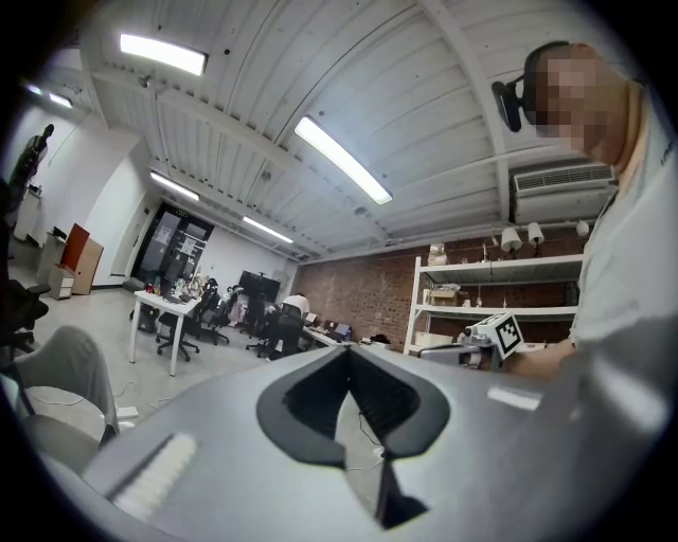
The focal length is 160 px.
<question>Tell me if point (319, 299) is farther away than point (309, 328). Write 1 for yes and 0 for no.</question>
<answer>1</answer>
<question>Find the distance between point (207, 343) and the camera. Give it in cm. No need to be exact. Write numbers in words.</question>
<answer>Two hundred seventeen centimetres</answer>
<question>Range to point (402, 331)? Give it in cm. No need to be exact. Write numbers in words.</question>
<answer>Two hundred twenty-six centimetres</answer>
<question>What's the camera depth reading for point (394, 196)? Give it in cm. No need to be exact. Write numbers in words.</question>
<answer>Two hundred twelve centimetres</answer>
